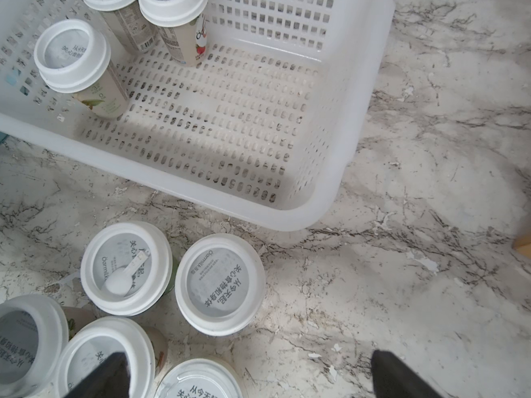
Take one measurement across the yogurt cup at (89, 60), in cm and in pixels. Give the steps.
Actual size ≈ 6.0 cm
Opposite edges: (71, 93), (104, 36)
Size in pixels = √((104 − 71)² + (93 − 36)²) = 66 px
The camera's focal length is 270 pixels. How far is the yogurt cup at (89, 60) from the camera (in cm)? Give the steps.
Distance = focal length × actual size / size in pixels = 270 × 6.0 / 66 = 24.5 cm
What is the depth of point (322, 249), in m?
0.280
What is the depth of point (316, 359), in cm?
25.5
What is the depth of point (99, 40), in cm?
25.7
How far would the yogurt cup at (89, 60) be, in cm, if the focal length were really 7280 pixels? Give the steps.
Distance = focal length × actual size / size in pixels = 7280 × 6.0 / 66 = 661.8 cm
